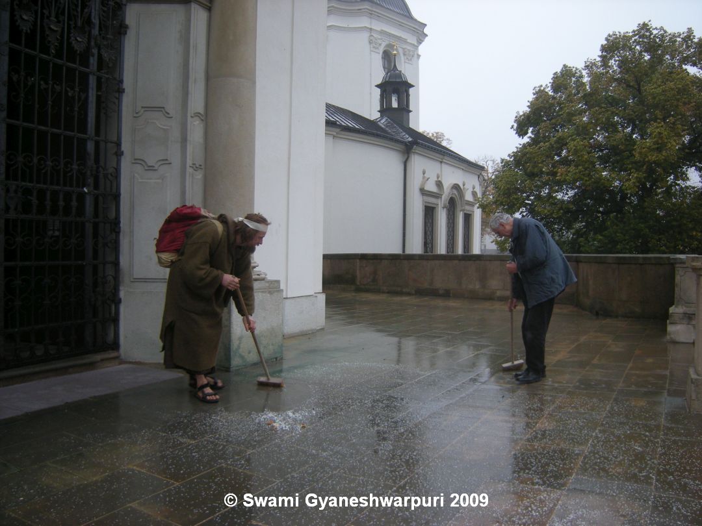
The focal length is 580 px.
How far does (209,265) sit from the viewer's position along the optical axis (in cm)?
473

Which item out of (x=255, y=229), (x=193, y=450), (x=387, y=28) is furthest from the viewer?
(x=387, y=28)

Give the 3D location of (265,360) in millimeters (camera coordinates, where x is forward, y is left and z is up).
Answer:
(6449, 953, -1091)

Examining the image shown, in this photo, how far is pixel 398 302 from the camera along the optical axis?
13.8 meters

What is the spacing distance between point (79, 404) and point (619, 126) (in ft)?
80.0

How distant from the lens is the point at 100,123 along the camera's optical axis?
6.19 m

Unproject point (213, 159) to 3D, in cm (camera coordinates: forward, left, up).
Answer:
(636, 151, 114)

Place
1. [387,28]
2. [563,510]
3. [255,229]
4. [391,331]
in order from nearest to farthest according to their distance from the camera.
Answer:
[563,510] < [255,229] < [391,331] < [387,28]

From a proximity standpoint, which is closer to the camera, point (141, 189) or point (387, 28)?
point (141, 189)

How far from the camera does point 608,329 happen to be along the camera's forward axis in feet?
30.5

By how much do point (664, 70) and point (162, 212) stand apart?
22.7 metres

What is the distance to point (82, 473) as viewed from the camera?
10.6 ft

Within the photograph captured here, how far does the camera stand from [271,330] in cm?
649

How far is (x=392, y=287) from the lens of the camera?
16.4m

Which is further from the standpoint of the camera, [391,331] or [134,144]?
[391,331]

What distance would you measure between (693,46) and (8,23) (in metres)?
26.6

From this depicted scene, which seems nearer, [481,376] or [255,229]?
[255,229]

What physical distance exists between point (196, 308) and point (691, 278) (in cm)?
668

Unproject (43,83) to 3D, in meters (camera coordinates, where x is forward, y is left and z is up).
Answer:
(5.53, 2.94, 1.72)

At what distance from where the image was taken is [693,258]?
20.4 ft

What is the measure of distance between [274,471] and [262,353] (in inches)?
125

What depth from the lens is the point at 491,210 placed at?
28.4 m

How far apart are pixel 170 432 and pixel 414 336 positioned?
505cm
